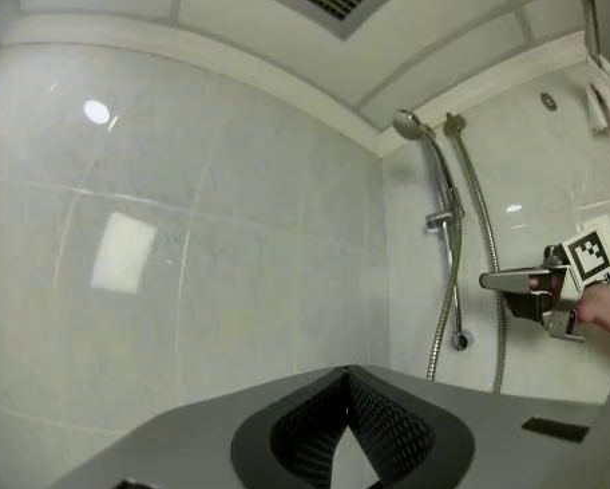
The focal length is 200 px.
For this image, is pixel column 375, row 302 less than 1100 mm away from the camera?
yes

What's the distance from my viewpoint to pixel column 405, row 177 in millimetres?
628 mm

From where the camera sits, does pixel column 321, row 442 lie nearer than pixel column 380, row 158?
yes

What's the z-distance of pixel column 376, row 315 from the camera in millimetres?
554 mm

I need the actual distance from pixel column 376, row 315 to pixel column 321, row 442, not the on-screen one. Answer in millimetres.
540 mm

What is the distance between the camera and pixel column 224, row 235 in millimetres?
403 mm

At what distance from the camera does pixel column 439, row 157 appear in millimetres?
394 mm

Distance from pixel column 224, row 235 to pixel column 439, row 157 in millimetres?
508 mm

